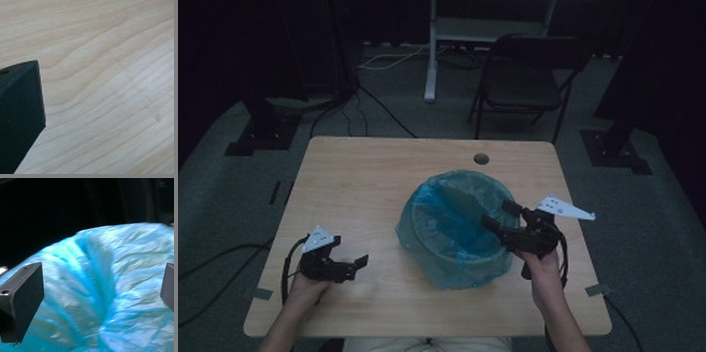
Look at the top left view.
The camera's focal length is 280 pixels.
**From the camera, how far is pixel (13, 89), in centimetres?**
8.1 centimetres

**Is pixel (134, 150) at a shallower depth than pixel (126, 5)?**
Yes

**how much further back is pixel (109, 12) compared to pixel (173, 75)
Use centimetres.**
3.0 centimetres

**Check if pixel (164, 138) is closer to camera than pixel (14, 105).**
No

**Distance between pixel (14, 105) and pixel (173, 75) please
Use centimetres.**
10.8 centimetres

